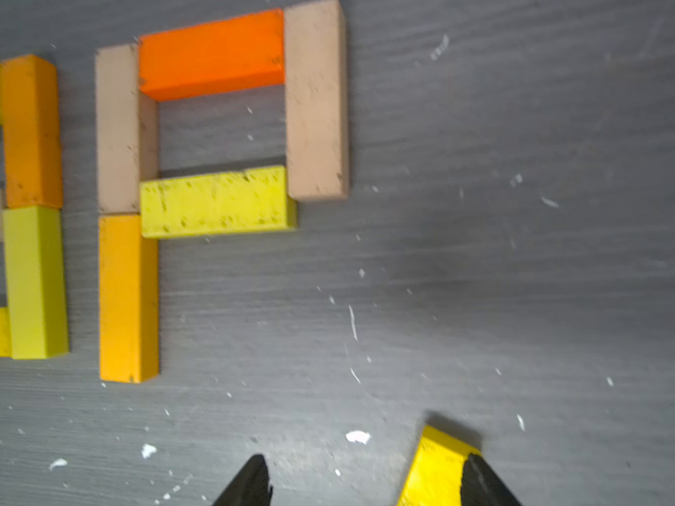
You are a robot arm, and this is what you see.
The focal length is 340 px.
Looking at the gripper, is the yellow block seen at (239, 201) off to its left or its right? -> That's left.
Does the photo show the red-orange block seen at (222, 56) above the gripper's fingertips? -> Yes.
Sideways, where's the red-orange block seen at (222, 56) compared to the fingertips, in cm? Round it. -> Probably 8 centimeters to the left.
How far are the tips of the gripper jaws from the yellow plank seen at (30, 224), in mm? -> Looks like 264 millimeters.
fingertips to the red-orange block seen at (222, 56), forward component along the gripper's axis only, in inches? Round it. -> 6 inches in the pointing direction.
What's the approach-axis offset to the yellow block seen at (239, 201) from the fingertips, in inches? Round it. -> Roughly 5 inches.
